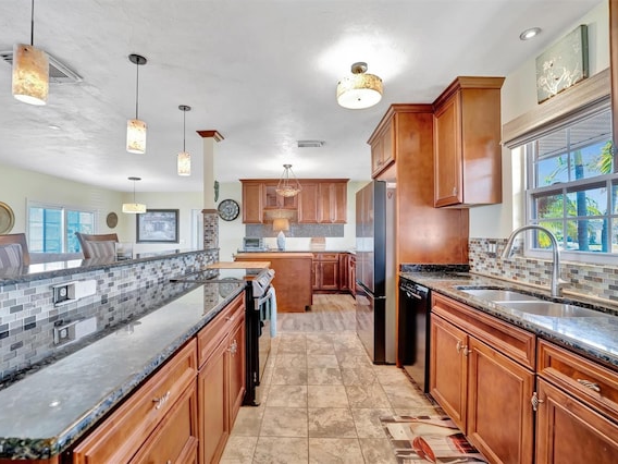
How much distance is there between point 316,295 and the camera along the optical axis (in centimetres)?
576

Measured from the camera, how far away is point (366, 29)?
1.65 metres

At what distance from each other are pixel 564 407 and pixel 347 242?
5468 mm

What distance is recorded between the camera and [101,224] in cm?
704

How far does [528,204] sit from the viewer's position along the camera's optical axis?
214 centimetres

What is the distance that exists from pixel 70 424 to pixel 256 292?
1528 mm

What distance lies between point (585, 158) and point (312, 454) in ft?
7.67

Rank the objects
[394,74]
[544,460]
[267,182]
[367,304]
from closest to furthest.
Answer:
[544,460], [394,74], [367,304], [267,182]

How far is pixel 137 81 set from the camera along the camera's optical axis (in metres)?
2.15

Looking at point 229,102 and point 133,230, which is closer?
point 229,102

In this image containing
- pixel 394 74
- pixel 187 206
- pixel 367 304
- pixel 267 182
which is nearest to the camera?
pixel 394 74

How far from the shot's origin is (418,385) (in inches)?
90.4

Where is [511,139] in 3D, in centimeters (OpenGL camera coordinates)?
(141, 64, -208)

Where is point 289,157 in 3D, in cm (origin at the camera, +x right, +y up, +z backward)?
(-29, 112, -437)

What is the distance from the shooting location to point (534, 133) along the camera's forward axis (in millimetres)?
1912

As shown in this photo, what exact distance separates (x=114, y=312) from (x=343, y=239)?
5.53 meters

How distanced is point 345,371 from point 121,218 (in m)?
7.52

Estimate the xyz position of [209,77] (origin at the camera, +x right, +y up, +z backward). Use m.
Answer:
(-0.74, 1.13, -2.13)

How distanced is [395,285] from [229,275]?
1492 millimetres

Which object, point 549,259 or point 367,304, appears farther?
point 367,304

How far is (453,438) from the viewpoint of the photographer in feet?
5.79

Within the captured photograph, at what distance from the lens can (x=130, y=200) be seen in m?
7.75

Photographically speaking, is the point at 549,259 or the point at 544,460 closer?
the point at 544,460
